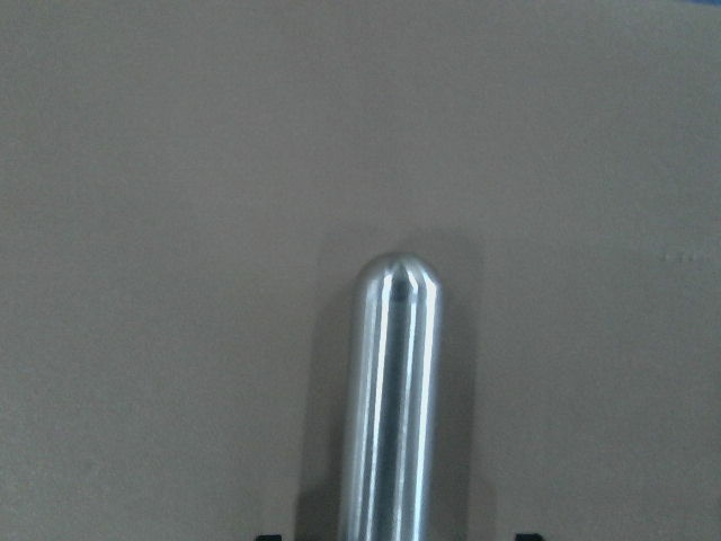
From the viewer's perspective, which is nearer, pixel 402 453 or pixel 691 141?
pixel 402 453

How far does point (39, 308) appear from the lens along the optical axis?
150 mm

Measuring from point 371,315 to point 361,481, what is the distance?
0.144ft

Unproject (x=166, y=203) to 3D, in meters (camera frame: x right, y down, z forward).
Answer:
(-0.056, -0.020, 0.150)

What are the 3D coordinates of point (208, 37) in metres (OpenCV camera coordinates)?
(-0.043, -0.067, 0.150)

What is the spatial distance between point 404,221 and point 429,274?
0.075 feet

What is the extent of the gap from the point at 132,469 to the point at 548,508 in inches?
4.86

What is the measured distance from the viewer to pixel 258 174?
151 millimetres

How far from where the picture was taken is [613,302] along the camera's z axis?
6.16 inches

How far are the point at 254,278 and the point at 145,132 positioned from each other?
52 mm

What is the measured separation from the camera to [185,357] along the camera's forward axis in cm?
15.2

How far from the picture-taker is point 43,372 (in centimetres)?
15.0

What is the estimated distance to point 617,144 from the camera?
15.5 cm

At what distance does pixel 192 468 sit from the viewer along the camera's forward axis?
153 millimetres

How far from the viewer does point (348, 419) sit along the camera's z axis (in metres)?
0.145

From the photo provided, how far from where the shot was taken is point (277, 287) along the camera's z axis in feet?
0.500

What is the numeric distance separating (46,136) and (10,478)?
0.099 m

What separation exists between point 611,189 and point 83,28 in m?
0.159

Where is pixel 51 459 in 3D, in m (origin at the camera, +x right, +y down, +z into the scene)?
(-0.090, 0.054, 0.151)
